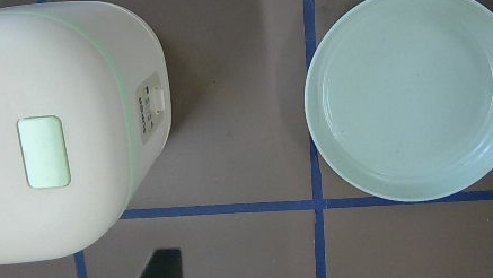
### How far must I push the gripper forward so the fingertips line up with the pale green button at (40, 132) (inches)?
5.9

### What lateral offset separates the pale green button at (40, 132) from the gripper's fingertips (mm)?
left 166

